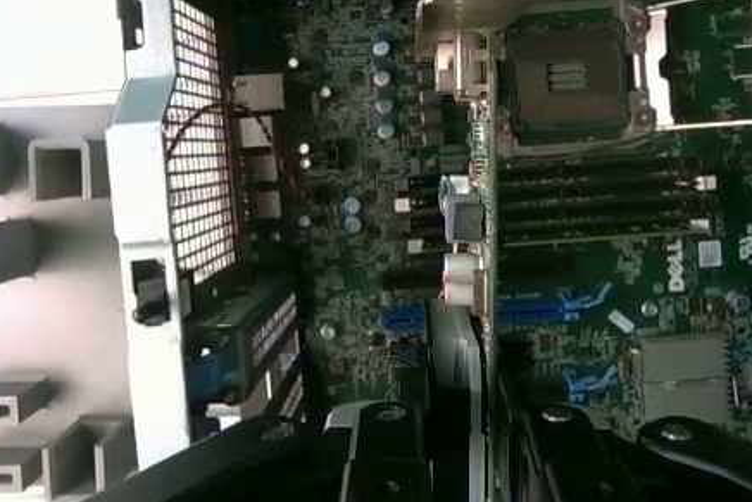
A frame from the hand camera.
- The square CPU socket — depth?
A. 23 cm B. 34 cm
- B
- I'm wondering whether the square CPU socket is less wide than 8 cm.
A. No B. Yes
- B
